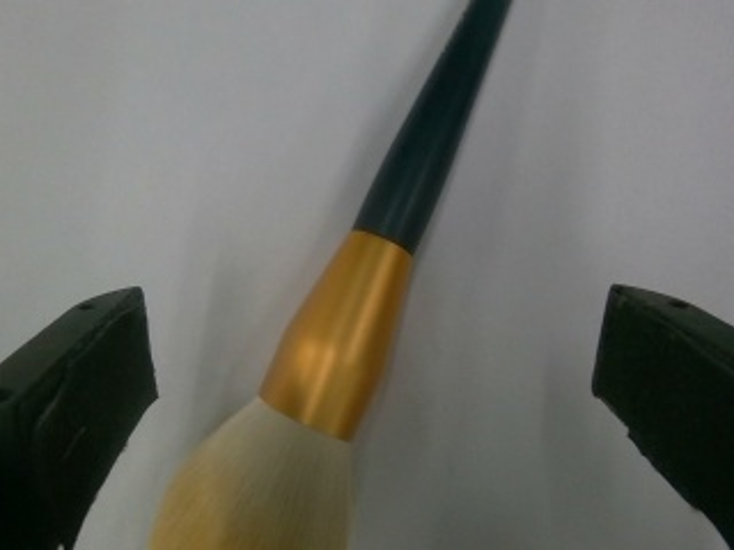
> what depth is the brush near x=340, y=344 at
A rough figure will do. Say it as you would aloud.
Eleven centimetres.
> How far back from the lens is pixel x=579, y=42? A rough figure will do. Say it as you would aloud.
Fifteen centimetres.
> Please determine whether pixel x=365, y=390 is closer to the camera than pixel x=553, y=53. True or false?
True.
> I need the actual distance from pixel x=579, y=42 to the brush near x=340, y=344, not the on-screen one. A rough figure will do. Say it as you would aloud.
Eleven centimetres.
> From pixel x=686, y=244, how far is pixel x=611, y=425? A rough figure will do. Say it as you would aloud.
Six centimetres.
